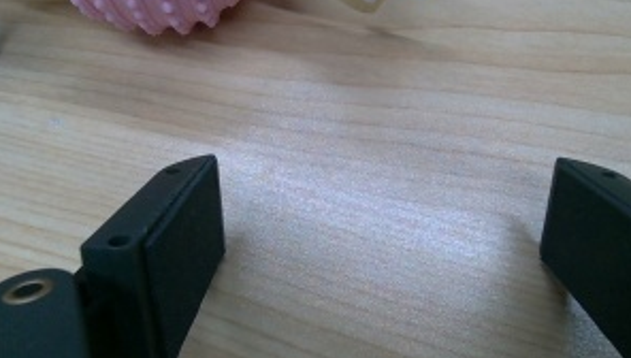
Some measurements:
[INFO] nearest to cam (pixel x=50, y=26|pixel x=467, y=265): pixel x=467, y=265
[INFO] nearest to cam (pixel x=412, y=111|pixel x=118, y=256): pixel x=118, y=256
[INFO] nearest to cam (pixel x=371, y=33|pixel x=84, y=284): pixel x=84, y=284
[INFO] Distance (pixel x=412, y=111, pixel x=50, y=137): 9 cm
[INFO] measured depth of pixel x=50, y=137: 12 cm
